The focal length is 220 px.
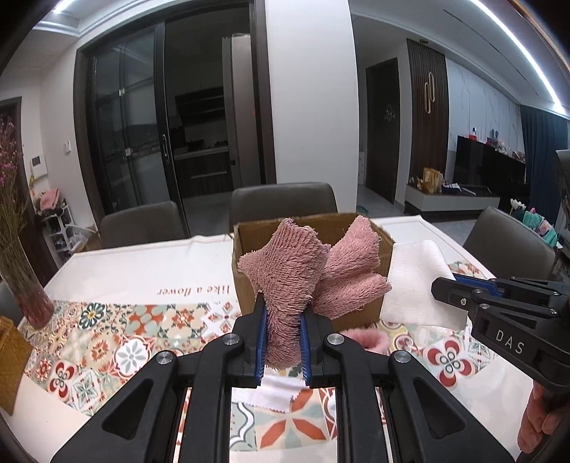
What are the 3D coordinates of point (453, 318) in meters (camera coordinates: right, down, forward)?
(0.150, 0.067, 0.140)

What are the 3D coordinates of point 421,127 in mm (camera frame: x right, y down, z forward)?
(1666, -1374, 1970)

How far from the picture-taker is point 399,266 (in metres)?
0.184

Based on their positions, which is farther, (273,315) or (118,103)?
(118,103)

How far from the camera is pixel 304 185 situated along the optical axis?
747mm

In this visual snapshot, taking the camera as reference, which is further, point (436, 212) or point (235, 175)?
point (436, 212)

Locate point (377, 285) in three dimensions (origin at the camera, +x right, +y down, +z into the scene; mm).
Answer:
(59, 27, 125)

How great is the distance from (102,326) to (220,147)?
3174mm

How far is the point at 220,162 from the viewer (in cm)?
310.3

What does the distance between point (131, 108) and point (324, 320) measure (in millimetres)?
1815

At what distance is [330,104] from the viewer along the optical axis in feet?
3.936

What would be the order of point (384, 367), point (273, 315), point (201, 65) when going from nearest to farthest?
point (384, 367) → point (273, 315) → point (201, 65)

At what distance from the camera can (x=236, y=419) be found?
0.716 ft

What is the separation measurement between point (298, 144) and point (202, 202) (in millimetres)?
2260

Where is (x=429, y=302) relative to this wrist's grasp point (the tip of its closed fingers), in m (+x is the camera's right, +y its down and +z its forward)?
(0.128, 0.017, 0.025)

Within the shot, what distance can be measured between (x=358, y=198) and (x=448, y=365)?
10.023 feet

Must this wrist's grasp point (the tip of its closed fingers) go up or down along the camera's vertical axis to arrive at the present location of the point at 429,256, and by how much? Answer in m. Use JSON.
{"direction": "up", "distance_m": 0.023}

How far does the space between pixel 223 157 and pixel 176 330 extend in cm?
316.1

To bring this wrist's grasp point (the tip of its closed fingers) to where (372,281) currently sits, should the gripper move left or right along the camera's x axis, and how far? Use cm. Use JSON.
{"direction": "right", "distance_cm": 5.6}

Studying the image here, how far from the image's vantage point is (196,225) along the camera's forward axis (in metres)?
2.451

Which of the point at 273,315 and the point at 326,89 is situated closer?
the point at 273,315

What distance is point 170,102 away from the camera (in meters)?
2.636

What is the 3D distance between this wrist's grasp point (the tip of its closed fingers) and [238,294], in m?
0.149

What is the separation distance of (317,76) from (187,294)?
1.411 m

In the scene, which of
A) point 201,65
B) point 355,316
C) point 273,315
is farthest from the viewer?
point 201,65

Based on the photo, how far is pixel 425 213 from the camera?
213.2cm

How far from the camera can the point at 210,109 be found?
2855 millimetres
